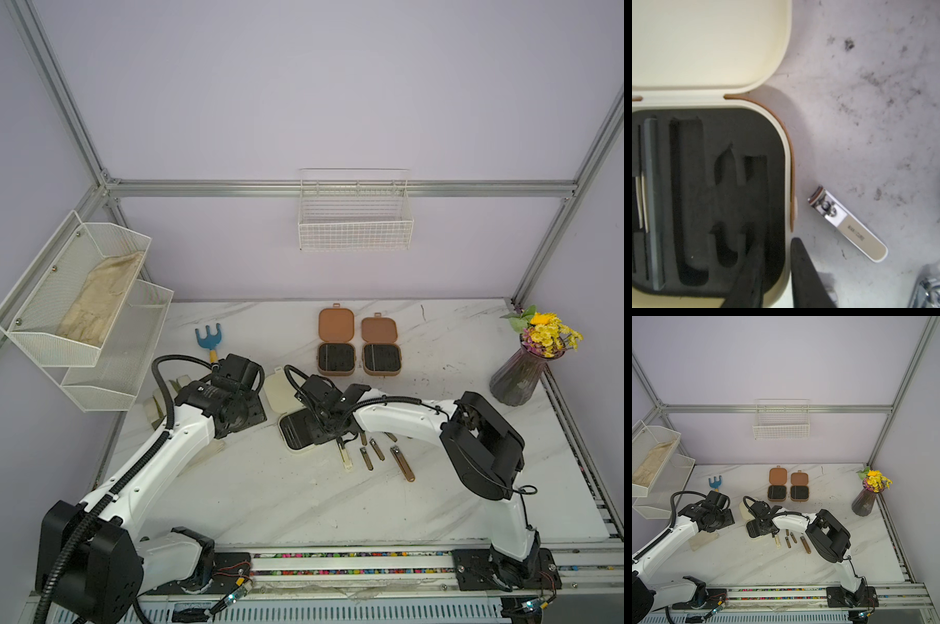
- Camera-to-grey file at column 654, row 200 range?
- The grey file at column 654, row 200 lies at roughly 9 cm from the camera.
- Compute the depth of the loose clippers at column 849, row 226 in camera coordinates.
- As far as I can tell, the loose clippers at column 849, row 226 are 10 cm from the camera.
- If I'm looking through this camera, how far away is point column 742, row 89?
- The z-distance from the camera to point column 742, row 89 is 8 cm.
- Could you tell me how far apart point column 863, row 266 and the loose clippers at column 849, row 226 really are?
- Point column 863, row 266 and the loose clippers at column 849, row 226 are 3 cm apart.
